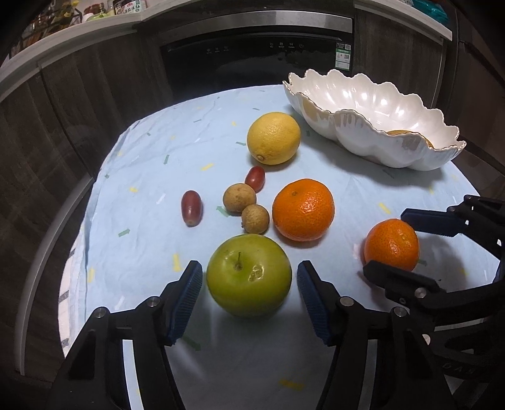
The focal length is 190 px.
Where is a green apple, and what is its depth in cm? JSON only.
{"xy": [248, 274], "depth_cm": 9.0}
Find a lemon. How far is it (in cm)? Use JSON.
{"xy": [273, 137], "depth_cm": 17.0}
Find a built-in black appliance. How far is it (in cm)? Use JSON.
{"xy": [259, 57], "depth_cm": 42.1}
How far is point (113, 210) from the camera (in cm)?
18.0
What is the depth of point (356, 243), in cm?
13.6
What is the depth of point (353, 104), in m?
0.28
